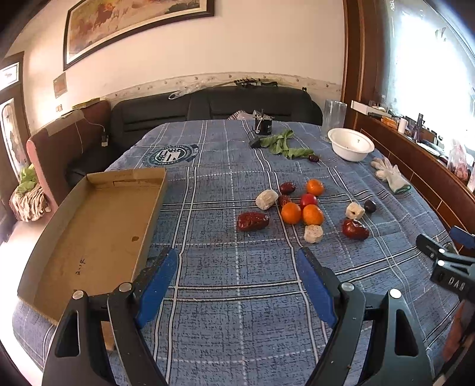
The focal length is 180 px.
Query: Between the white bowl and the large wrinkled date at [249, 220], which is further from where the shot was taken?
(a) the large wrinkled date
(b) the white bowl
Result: (b) the white bowl
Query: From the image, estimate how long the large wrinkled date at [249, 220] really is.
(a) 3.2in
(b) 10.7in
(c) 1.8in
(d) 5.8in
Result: (c) 1.8in
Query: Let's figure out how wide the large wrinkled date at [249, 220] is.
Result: 1.0in
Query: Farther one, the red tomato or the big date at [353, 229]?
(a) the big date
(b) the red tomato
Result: (b) the red tomato
